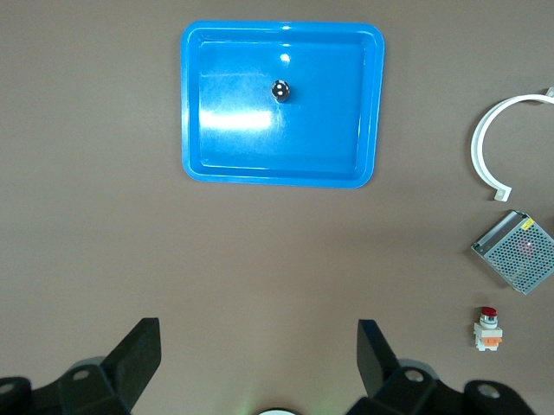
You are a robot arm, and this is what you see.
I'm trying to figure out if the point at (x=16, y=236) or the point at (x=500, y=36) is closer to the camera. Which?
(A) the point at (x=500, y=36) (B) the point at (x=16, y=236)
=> A
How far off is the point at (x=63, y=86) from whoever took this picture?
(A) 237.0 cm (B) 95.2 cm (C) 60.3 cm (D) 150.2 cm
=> C
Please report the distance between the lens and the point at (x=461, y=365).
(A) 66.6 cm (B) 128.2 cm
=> A
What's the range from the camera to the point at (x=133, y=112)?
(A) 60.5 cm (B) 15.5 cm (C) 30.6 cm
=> A
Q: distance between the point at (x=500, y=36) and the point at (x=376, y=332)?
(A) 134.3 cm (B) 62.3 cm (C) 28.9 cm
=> B
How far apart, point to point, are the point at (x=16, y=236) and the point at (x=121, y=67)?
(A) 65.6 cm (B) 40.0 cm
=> B
